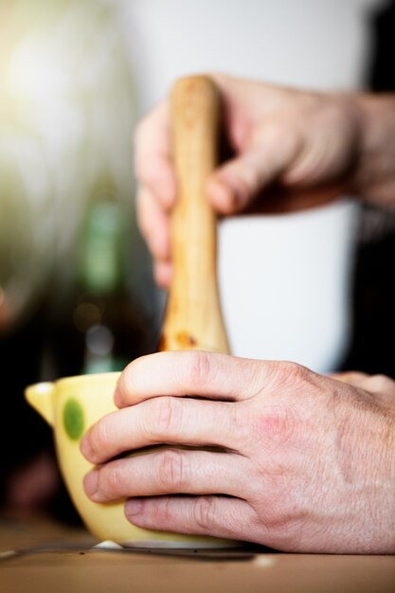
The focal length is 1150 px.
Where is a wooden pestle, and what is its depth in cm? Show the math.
Pixel: (193, 222)
Opposite edges: (193, 349), (197, 76)
Size in the image = sqrt((197 - 193)^2 + (349 - 76)^2) = 273 px
Physical size ≈ 15.5 cm
Distance from the camera = focal length * physical size / size in the image = 1150 * 15.5 / 273 = 65.3 cm
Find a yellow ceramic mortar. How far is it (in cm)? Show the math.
Pixel: (67, 435)
Opposite edges: (50, 384), (149, 545)
Size in the image = sqrt((149 - 50)^2 + (545 - 384)^2) = 189 px
Physical size ≈ 9.4 cm
Distance from the camera = focal length * physical size / size in the image = 1150 * 9.4 / 189 = 57.2 cm
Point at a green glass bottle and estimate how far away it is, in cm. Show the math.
Pixel: (106, 291)
Opposite edges: (102, 196), (108, 370)
Size in the image = sqrt((108 - 102)^2 + (370 - 196)^2) = 174 px
Physical size ≈ 14.3 cm
Distance from the camera = focal length * physical size / size in the image = 1150 * 14.3 / 174 = 94.5 cm
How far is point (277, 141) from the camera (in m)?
0.80
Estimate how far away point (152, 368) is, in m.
0.55
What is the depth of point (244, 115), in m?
0.83
